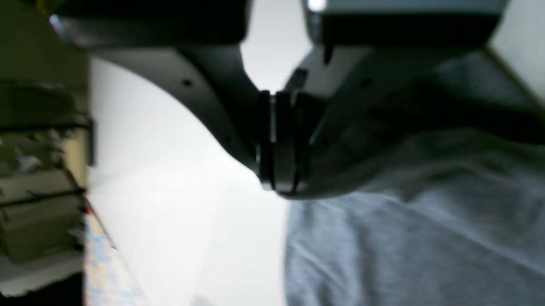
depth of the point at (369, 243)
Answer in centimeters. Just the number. 23.5
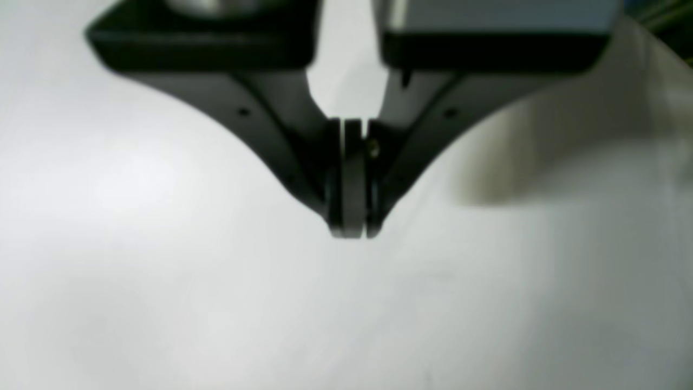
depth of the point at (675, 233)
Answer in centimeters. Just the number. 20.2
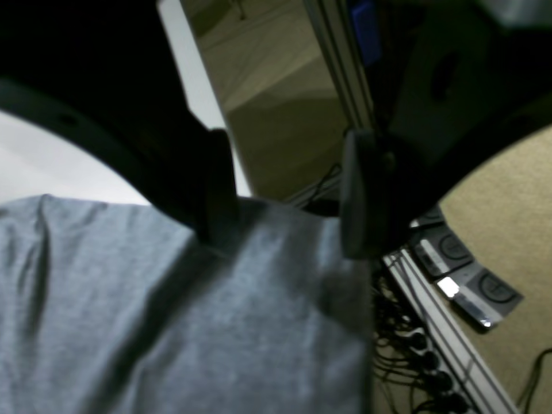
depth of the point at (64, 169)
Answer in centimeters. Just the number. 26.3
